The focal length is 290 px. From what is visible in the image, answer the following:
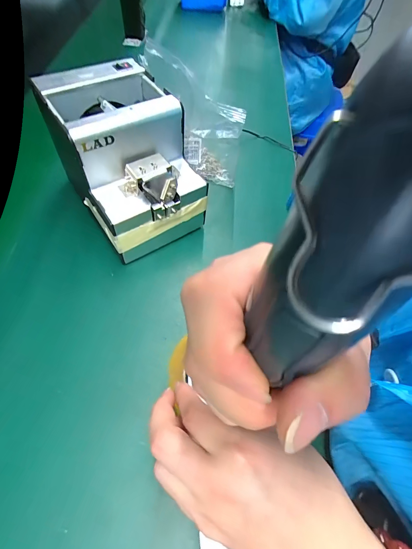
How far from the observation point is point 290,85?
0.995 meters

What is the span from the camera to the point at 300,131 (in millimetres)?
1171

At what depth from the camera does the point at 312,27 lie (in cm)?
86.2

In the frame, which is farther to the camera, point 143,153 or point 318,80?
point 318,80

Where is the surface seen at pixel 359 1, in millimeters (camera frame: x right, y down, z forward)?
(444, -793, 833)

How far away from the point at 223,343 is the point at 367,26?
1480mm

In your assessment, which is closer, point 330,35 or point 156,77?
point 156,77

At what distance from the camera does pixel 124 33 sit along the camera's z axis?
2.392ft

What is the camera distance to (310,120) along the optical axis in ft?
3.689

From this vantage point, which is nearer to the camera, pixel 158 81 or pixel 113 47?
pixel 158 81

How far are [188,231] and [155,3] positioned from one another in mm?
1021

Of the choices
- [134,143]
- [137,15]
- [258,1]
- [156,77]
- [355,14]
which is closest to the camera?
[134,143]

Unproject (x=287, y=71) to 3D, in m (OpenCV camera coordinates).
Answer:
(0.293, -0.729, 1.029)

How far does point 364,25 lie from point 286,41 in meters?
0.360

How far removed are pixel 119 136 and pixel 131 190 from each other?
5.7cm

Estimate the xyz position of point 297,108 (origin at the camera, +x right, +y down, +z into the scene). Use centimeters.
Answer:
(34.1, -62.0, 107.2)

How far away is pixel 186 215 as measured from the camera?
0.363 metres

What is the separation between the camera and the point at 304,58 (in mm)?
980

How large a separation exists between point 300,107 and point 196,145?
84.0 cm

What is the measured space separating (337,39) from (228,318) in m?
1.177

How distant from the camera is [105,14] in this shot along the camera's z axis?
690mm

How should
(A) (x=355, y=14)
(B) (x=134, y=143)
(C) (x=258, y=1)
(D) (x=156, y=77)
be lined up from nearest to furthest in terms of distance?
(B) (x=134, y=143), (D) (x=156, y=77), (A) (x=355, y=14), (C) (x=258, y=1)

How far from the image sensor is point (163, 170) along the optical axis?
1.048 ft
